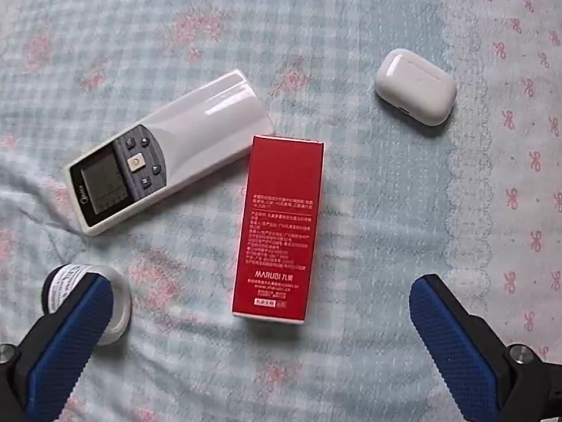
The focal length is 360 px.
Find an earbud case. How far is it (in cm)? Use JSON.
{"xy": [415, 86], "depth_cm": 21.4}
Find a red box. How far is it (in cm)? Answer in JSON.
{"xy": [280, 232], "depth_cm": 18.8}
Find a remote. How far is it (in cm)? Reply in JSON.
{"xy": [170, 150], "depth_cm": 22.6}
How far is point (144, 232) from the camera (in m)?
0.23
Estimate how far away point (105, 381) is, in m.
0.22
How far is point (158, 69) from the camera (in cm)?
25.5
